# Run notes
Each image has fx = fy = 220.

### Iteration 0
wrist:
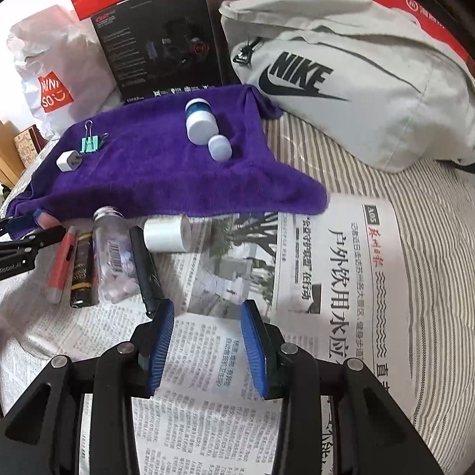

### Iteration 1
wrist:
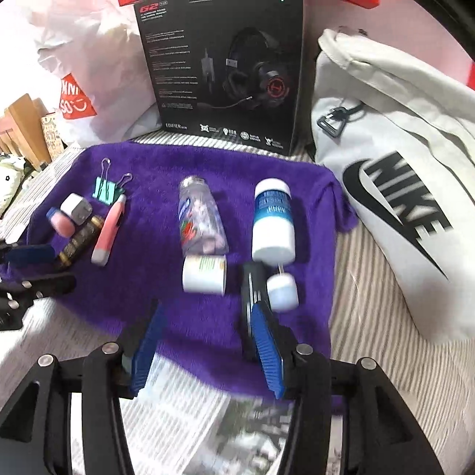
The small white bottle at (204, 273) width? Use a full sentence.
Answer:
Measured across, the small white bottle at (204, 273) comes to 33 mm.
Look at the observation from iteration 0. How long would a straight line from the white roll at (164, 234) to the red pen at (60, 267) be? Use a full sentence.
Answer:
The Euclidean distance from the white roll at (164, 234) to the red pen at (60, 267) measures 123 mm.
